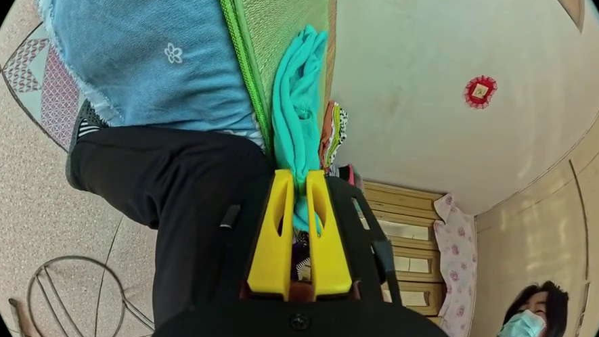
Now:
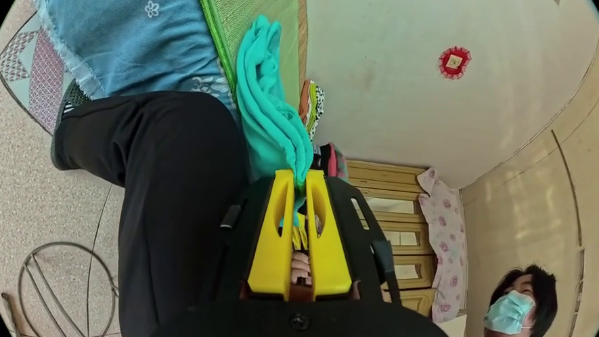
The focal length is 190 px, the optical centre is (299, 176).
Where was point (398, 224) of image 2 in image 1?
[410, 250]
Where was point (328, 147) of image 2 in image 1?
[347, 168]
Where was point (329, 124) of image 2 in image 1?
[350, 148]
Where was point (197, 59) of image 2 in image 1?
[230, 114]
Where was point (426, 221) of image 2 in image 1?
[439, 249]
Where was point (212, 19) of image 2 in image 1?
[249, 71]
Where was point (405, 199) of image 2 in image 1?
[420, 225]
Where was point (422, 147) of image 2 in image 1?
[441, 173]
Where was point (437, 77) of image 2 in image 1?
[462, 106]
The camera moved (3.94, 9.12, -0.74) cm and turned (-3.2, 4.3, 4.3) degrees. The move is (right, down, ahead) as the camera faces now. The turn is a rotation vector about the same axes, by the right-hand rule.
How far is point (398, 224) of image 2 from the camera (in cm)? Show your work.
Match in image 1: (410, 250)
Lens distortion: too large to triangulate
Depth ≈ 209.5 cm
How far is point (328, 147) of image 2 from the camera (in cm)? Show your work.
Match in image 1: (347, 168)
Lens distortion: small
With the camera's turn undone = (347, 168) rotated by (3.2, -4.3, -4.3) degrees = (331, 155)
Disparity in y = 155 − 147 = 8 px, too small to triangulate
Depth ≈ 195.9 cm
